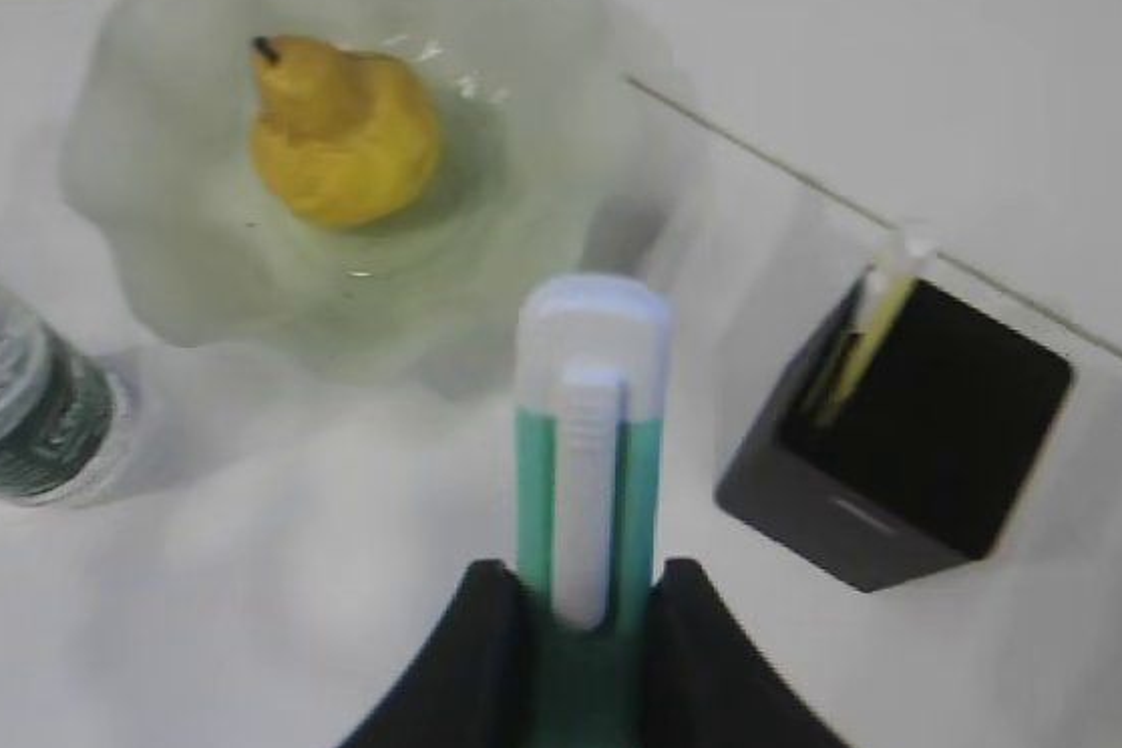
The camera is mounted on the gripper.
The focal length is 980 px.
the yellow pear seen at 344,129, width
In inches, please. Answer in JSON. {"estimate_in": 2.8}
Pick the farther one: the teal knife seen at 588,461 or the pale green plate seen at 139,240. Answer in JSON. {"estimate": "pale green plate"}
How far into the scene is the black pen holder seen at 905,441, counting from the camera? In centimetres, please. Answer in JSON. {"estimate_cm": 32.3}
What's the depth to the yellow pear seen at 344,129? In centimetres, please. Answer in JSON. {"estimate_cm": 37.1}
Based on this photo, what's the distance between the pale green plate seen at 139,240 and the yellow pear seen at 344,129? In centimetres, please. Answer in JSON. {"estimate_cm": 9.1}
